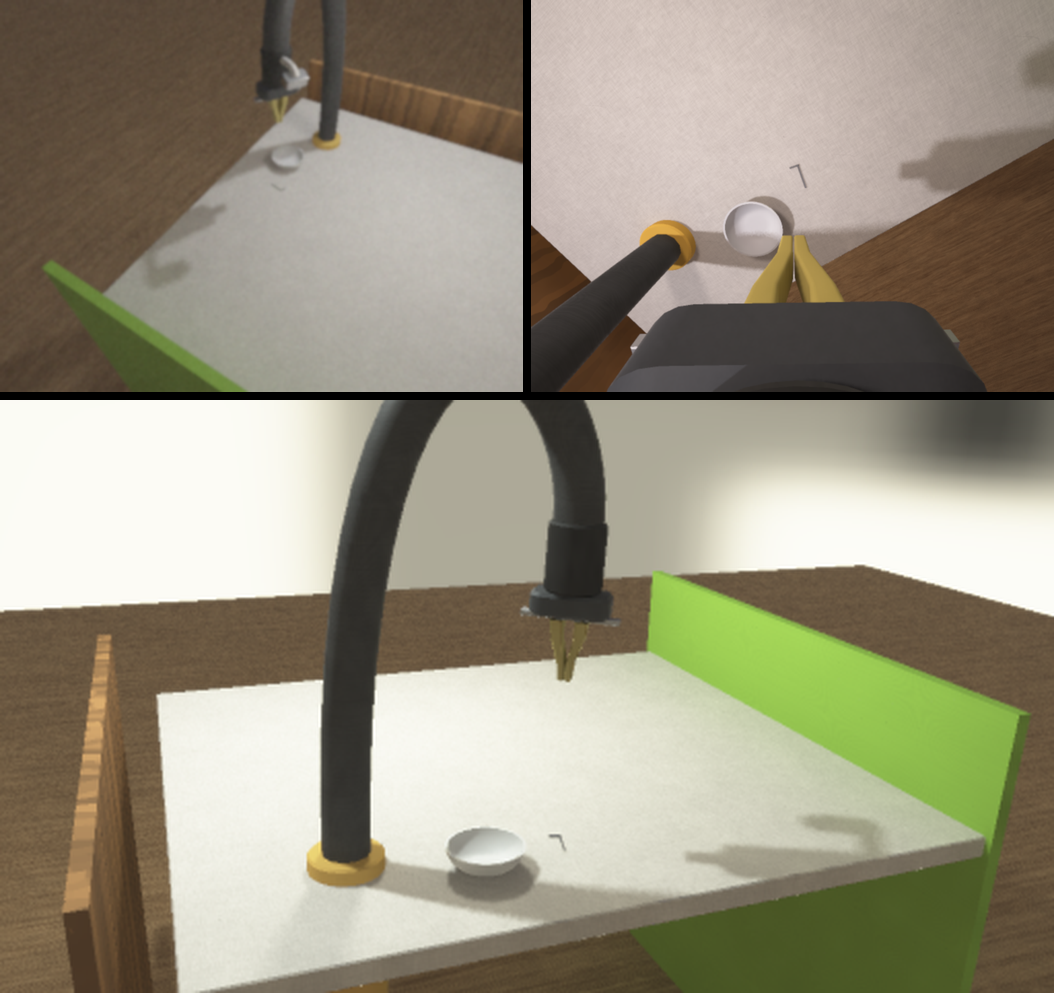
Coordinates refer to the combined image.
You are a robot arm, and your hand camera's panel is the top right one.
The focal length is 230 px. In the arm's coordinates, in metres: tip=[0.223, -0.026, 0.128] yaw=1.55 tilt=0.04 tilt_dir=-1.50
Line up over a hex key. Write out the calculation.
Hex key: pixel (800, 174)
Spot straight below the gripper: (798, 179)
Error right in the picture ≈ 0.005 m
Error up in the picture ≈ 0.009 m
Picture right, in the arm's axes = (cos(yaw), sin(yaw)) = (cos(1.55), sin(1.55)) = (0.021, 1.000)
Picture up, in the arm's axes = (-sin(yaw), cos(yaw)) = (-1.000, 0.021)
Move = error right * picture right + error up * picture up = 0.005 * (0.021, 1.000) + 0.009 * (-1.000, 0.021) = (-0.009, 0.005) m
Goal = tip + move = (0.223, -0.026) + (-0.009, 0.005) = (0.214, -0.021) m
Length of the move = sqrt((-0.009)^2 + 0.005^2) = 0.010 m
Lined up before moving (within 0.02 m)? 0.010 < 0.02, so yes
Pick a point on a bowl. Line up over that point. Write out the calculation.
Bowl: pixel (752, 228)
Spot straight below the gripper: (798, 179)
Error right in the picture ≈ -0.078 m
Error up in the picture ≈ -0.086 m
Picture right, in the arm's axes = (cos(yaw), sin(yaw)) = (cos(1.55), sin(1.55)) = (0.021, 1.000)
Picture up, in the arm's axes = (-sin(yaw), cos(yaw)) = (-1.000, 0.021)
Move = error right * picture right + error up * picture up = -0.078 * (0.021, 1.000) + (-0.086) * (-1.000, 0.021) = (0.084, -0.080) m
Goal = tip + move = (0.223, -0.026) + (0.084, -0.080) = (0.307, -0.106) m
Length of the move = sqrt(0.084^2 + (-0.080)^2) = 0.116 m
Lined up before moving (within 0.02 m)? 0.116 >= 0.02, so no
